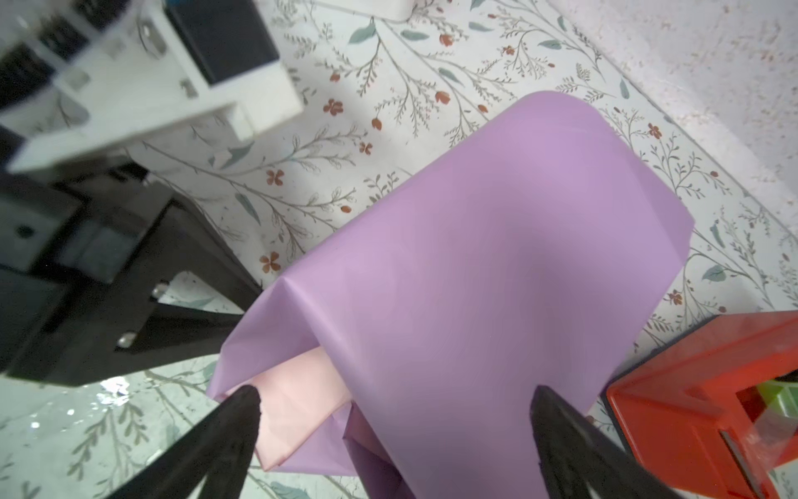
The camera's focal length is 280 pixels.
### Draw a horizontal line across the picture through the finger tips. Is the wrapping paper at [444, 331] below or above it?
above

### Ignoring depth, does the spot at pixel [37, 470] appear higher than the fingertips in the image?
no

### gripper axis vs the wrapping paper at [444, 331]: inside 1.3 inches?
yes

